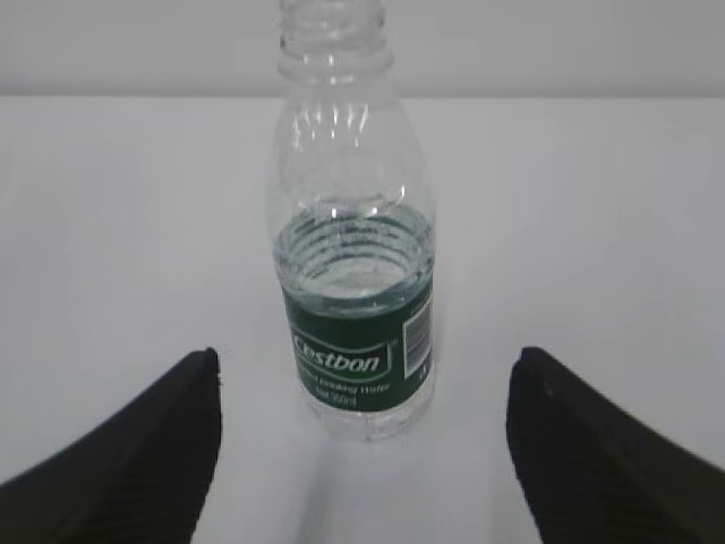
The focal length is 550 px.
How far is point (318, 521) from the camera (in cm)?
20.8
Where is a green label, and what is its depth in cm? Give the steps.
Location: (358, 365)
Opposite edges: (295, 355), (429, 344)
Apparent size = √((429 − 295)² + (355 − 344)²) = 134 px
Real size ≈ 5.2 cm
Depth = focal length × real size ÷ apparent size = 550 × 5.2 ÷ 134 = 21.3 cm
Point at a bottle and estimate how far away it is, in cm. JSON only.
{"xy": [351, 209], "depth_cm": 17.9}
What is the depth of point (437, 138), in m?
0.452
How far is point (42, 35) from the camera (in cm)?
55.8
